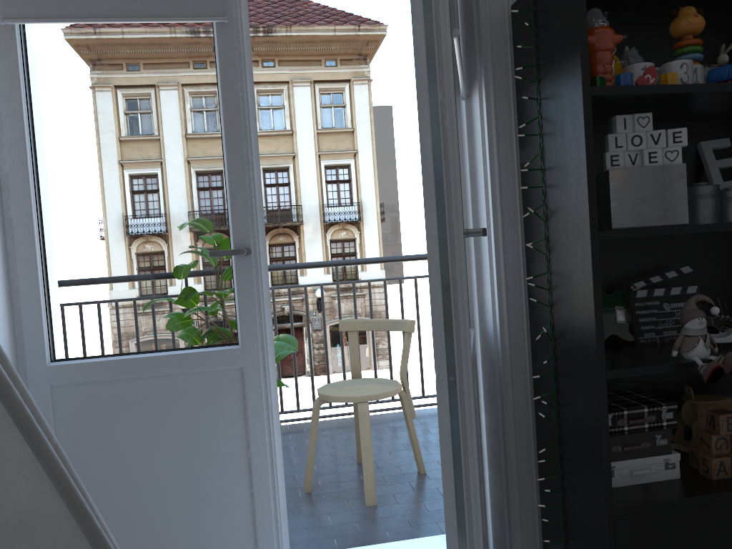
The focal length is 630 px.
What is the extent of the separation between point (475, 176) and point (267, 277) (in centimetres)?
65

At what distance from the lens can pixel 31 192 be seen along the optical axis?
1647mm

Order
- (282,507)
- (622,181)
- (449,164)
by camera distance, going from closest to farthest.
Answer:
(449,164) → (622,181) → (282,507)

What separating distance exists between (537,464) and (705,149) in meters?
0.97

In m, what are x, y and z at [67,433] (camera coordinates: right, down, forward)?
(-0.79, 0.41, 1.68)

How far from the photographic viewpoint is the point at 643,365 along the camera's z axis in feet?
4.57

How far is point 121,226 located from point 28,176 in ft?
0.85

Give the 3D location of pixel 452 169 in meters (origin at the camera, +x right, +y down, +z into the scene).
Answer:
(0.17, -0.22, 1.25)

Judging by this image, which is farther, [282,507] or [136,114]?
[282,507]

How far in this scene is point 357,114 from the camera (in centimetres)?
2409

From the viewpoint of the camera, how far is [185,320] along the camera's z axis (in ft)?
5.69

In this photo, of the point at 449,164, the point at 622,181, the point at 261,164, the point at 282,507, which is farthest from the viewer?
the point at 261,164

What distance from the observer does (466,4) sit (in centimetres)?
174

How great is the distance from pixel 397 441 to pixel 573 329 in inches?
83.9

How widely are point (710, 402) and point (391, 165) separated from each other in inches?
1743

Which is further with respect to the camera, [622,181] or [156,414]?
[156,414]

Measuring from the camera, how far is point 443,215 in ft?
4.13

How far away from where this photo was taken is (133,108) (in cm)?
169

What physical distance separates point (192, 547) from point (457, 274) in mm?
1111

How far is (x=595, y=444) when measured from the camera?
4.58 ft

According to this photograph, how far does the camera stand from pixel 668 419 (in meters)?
1.51

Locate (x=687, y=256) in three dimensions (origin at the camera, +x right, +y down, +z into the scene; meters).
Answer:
(0.89, -0.06, 1.76)

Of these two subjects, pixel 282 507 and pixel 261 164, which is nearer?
pixel 282 507
